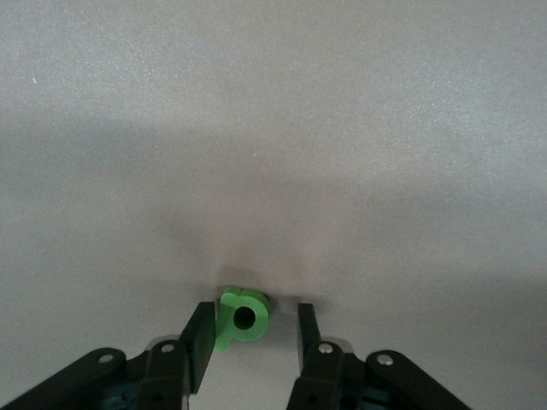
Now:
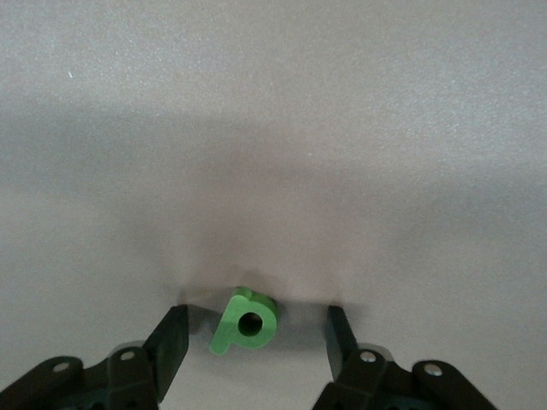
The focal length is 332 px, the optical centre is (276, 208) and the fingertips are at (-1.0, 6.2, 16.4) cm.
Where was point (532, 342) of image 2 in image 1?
[462, 326]
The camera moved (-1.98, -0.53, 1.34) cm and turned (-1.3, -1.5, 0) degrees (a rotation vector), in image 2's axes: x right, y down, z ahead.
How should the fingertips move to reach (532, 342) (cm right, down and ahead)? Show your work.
Same point in image 1: (462, 326)
Lens distortion: small
With the camera's turn undone = (462, 326) rotated by (1.3, 1.5, 0) degrees = (472, 319)
Shift in x = 472 - 532 = -60 px
Pixels from centre = 472 - 276 = 196 px
Depth = (focal length * move right - pixels from centre * move ahead) / shift = (332 * (-1.98) - 196 * 1.34) / (-60) = (-657.36 - 262.64) / (-60) = -920 / (-60) = 15.3 cm
Right of the camera = (x - centre x) * depth / focal length = (532 - 276) * 15.3 / 332 = 11.8 cm
Down from the camera = (y - centre y) * depth / focal length = (342 - 208) * 15.3 / 332 = 6.2 cm
Offset = (right, down, depth) - fingertips = (11.8, 6.2, 15.3) - (-1.0, 6.2, 16.4) = (12.8, 0.0, -1.1) cm
If I closed now, would that point be between the fingertips? no
